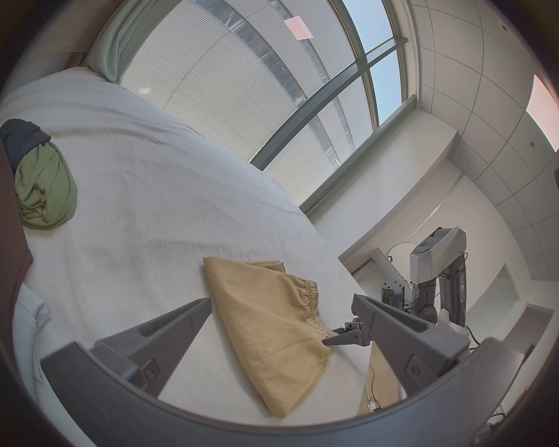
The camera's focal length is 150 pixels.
Seen from the camera, the spot at (374, 280) lies at a depth of 212.3 centimeters.
In the depth comparison of the spot at (262, 356) and the spot at (257, 208), the closer one is the spot at (262, 356).
The distance between the camera and the spot at (245, 178) comes out to 80.0 centimeters.
The spot at (302, 207) is at a depth of 207.7 centimeters.
Between the spot at (188, 221) and the spot at (253, 305), the one that comes first in depth is the spot at (253, 305).
